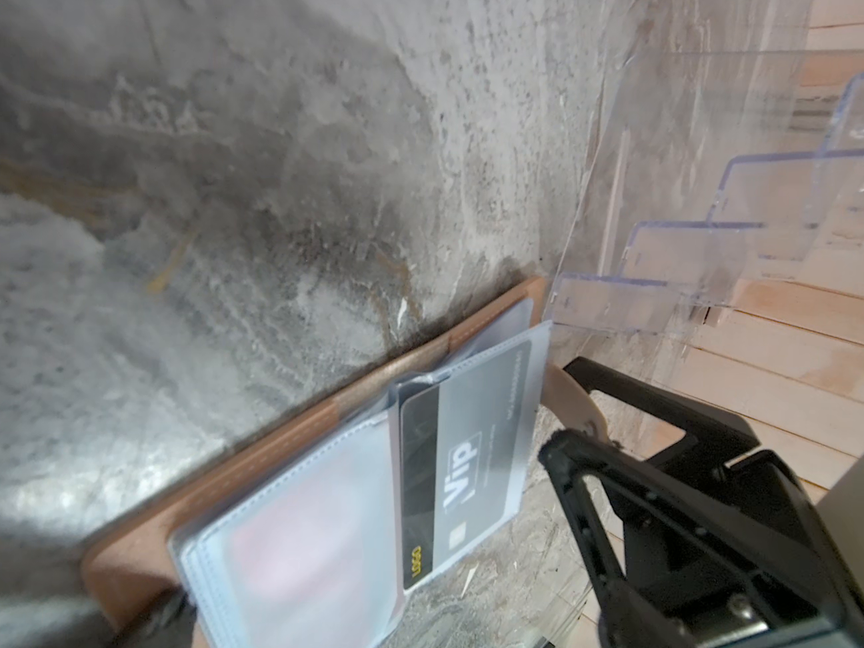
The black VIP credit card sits 2.8 inches from the gripper's fingertips.
